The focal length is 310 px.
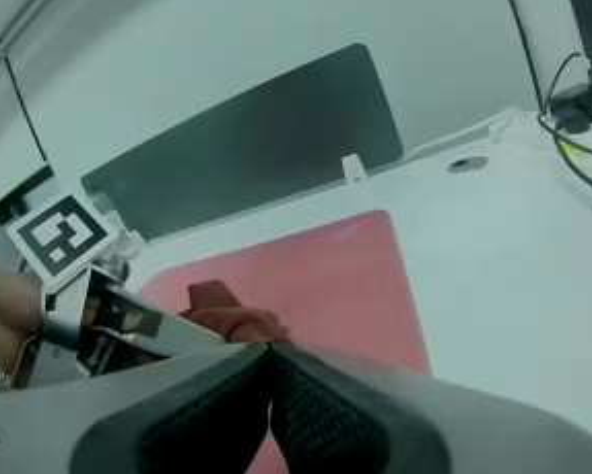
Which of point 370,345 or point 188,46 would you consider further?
point 188,46

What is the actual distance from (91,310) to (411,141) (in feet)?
2.748

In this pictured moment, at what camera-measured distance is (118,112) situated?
3.071 ft

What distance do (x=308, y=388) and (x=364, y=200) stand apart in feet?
1.503

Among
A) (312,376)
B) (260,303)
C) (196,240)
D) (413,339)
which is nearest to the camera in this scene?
(312,376)

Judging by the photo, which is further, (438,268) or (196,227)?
(196,227)

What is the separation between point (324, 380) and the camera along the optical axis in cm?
8.8

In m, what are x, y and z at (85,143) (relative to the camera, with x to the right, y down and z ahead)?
(-0.816, -0.343, 1.020)

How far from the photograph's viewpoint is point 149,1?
0.743 m

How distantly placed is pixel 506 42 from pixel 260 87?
672mm

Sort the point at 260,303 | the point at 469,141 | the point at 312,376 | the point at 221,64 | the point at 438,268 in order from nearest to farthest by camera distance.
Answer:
the point at 312,376 < the point at 438,268 < the point at 260,303 < the point at 469,141 < the point at 221,64

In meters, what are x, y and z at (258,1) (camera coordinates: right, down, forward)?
(-0.096, -0.647, 0.706)

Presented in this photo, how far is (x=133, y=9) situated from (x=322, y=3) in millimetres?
620

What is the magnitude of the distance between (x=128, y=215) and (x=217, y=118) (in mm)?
378

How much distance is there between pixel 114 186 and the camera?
0.728 meters

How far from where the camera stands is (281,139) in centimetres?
60.4

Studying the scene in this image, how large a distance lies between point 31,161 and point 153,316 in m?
1.477

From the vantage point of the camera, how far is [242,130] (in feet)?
1.997

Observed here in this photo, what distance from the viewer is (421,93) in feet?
2.476

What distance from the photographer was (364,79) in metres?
0.525

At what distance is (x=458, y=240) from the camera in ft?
1.056

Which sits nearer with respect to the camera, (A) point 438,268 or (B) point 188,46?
(A) point 438,268

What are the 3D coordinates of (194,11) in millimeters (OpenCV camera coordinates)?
(-296, -660, 743)
